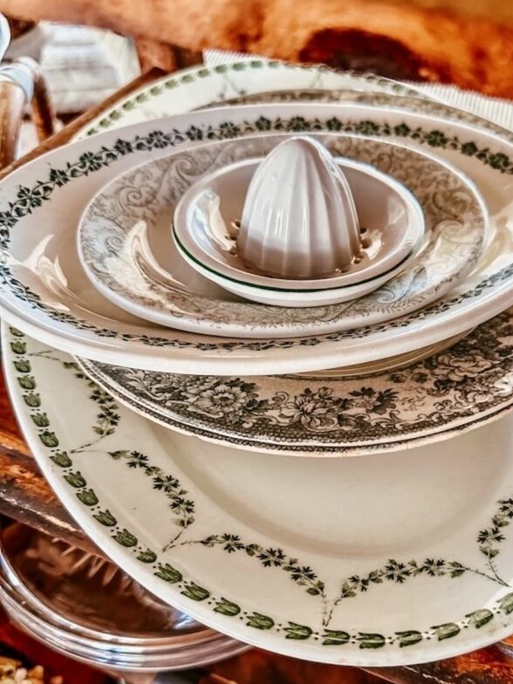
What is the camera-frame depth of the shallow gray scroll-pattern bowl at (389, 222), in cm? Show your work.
Edge pixels: (77, 235), (487, 235)
Real size across the line of sight ≈ 17.9 cm
Size in the image = 487 - 77 = 410 px
Focal length ≈ 740 px
Depth = focal length × real size / size in the image = 740 × 17.9 / 410 = 32.3 cm
